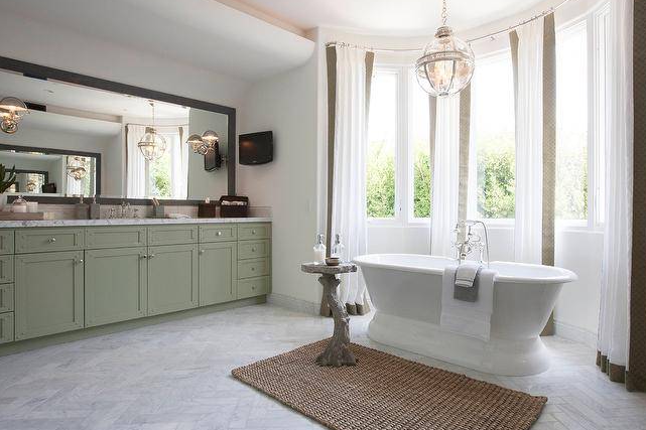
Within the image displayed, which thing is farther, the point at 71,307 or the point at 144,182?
the point at 144,182

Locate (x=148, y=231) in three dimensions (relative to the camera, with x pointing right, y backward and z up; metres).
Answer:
(-1.59, -3.80, -0.14)

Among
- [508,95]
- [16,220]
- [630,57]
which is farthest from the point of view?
[508,95]

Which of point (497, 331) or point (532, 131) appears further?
point (532, 131)

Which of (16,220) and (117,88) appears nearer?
(16,220)

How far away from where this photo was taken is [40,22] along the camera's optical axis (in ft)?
11.3

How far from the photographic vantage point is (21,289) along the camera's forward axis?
10.2 ft

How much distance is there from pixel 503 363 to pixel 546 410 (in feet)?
1.61

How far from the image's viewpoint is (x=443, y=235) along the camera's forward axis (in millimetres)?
4043

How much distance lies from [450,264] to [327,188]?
1.49 metres

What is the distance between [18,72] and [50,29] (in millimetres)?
451

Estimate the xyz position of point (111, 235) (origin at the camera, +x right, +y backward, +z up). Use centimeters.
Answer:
(-181, -357, -17)

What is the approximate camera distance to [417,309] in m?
3.09

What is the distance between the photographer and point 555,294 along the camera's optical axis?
262cm

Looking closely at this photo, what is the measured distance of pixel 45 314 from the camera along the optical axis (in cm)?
322

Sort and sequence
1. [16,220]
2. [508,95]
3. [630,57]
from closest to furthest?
[630,57]
[16,220]
[508,95]

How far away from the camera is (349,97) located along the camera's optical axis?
416 centimetres

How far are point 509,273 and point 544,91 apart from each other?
159 cm

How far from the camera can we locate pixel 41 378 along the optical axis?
2.72 meters

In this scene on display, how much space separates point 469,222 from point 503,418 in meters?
1.78

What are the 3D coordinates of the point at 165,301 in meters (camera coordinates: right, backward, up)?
(-1.47, -3.91, -0.81)

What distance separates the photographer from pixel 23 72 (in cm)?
345

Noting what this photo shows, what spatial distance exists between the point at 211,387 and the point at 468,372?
1.67 meters
